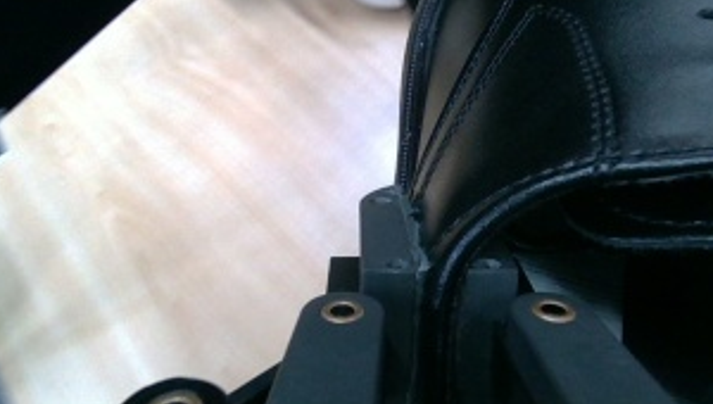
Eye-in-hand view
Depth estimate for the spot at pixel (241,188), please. 35.8cm
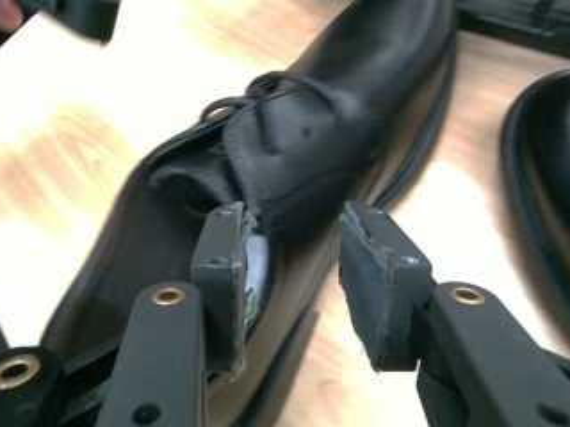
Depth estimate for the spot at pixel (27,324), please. 24.9cm
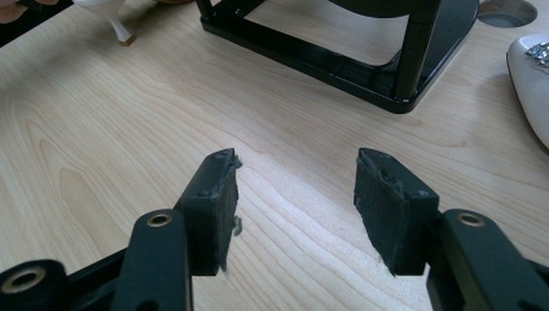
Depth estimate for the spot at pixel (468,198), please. 18.2cm
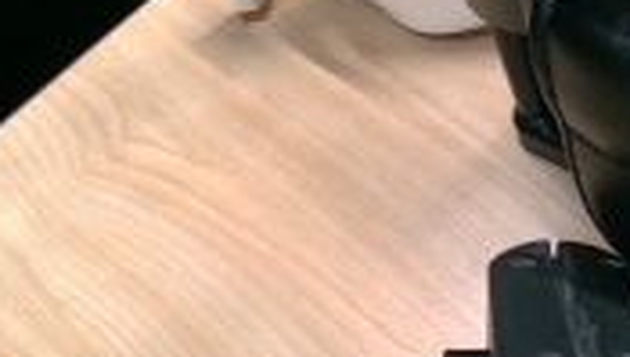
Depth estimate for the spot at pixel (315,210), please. 33.4cm
